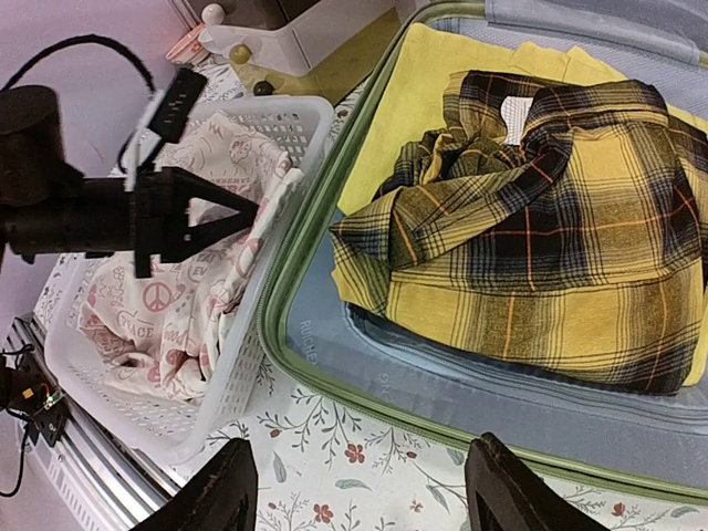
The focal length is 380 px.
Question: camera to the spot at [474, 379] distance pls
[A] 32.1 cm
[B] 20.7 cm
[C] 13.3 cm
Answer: [B]

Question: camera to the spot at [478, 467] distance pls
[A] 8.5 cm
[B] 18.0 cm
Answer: [A]

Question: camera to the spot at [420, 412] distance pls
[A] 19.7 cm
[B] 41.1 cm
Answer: [A]

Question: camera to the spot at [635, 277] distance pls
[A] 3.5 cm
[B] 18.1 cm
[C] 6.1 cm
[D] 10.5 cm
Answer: [B]

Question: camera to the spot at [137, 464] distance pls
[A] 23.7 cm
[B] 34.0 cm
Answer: [B]

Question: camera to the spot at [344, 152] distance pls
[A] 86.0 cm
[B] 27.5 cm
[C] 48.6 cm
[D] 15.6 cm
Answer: [B]

